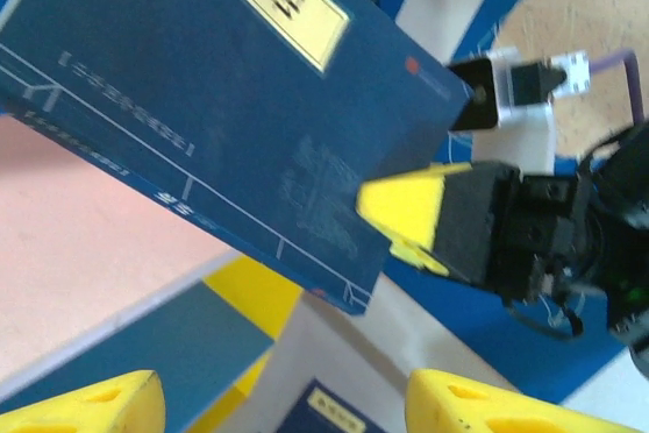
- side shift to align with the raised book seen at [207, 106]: 2.7 centimetres left
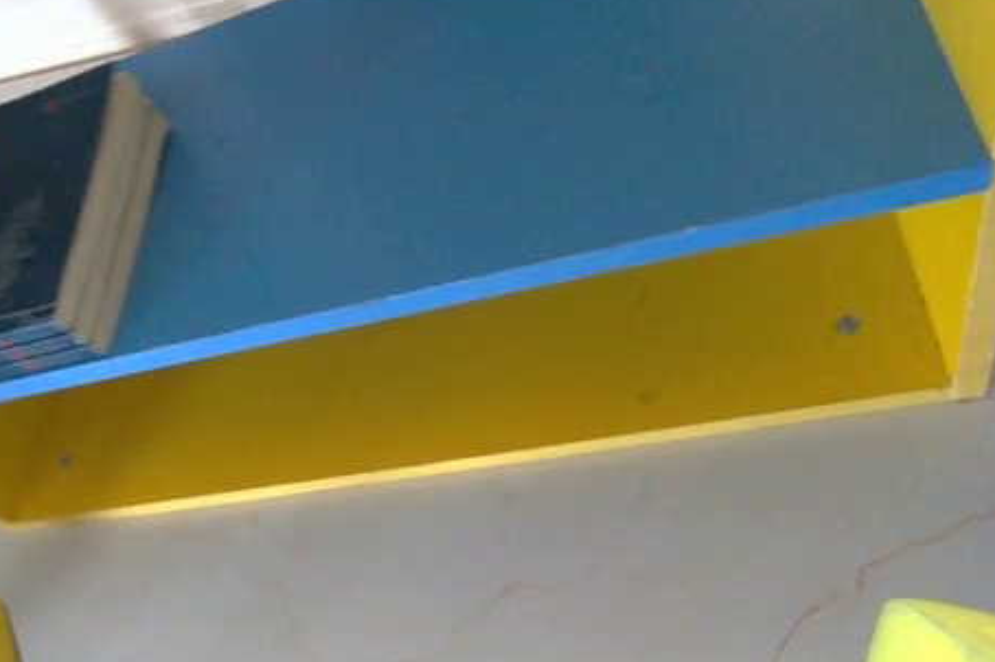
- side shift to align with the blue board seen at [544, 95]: 3.7 centimetres right
